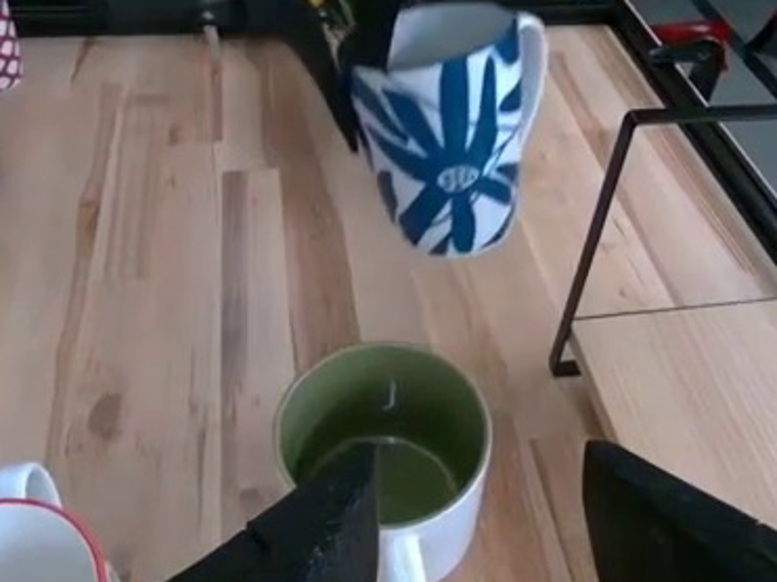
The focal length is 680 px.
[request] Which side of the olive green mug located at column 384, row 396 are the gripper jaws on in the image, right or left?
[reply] right
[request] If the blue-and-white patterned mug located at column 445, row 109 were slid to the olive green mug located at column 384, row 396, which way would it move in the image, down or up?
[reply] down
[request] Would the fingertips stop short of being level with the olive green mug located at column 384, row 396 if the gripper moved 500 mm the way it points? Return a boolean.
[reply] false
